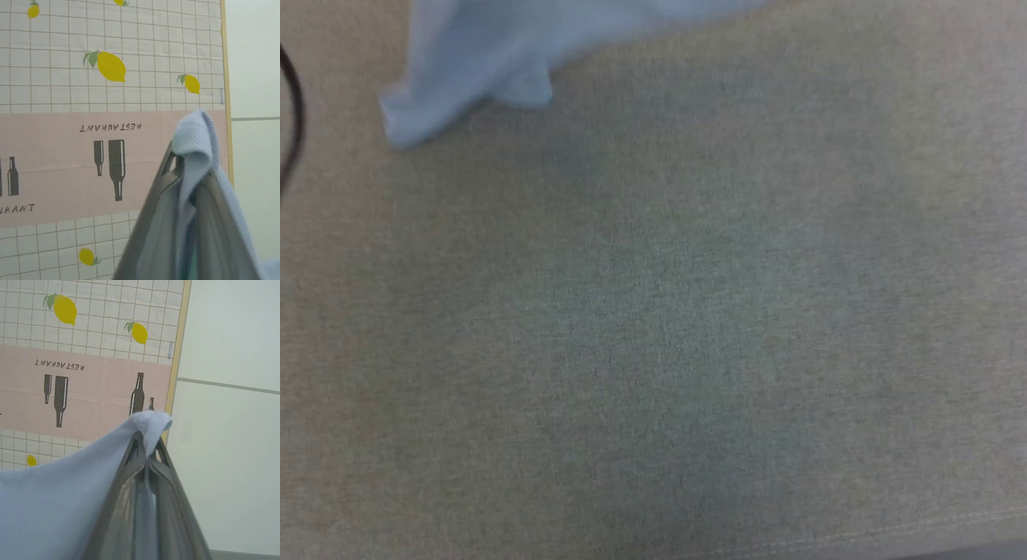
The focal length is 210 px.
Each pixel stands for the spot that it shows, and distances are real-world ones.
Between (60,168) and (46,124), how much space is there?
5.26 inches

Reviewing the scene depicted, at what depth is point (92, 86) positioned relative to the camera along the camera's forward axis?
2.280 ft

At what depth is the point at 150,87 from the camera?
0.719m

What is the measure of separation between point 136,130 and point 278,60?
2.618ft

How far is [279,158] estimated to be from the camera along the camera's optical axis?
90.7cm

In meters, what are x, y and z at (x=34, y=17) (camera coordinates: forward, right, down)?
(0.676, -0.320, -0.375)

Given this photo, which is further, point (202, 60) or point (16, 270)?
point (202, 60)

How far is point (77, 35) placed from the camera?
0.691 m

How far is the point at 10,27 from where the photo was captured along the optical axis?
0.668 metres

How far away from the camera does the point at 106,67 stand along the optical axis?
702mm

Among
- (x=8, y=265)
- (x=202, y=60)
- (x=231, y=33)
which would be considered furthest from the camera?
(x=231, y=33)

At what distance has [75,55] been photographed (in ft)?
2.265

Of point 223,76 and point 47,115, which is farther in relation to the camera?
point 223,76

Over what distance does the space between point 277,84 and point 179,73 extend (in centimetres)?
54.4

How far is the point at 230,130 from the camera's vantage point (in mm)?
738

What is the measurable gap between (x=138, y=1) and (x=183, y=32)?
18.2 centimetres

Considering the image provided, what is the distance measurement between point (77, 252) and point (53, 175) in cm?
22.8

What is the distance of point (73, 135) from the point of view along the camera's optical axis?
0.653m

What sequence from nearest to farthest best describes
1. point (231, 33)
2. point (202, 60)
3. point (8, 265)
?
point (8, 265), point (202, 60), point (231, 33)

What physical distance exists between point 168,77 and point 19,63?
0.455 m

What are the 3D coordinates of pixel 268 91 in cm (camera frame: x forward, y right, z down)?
(90.0, 60.2, -23.1)

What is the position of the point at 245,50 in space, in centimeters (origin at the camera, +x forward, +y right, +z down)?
(87.9, 48.0, -41.0)

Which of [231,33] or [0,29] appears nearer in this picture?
[0,29]
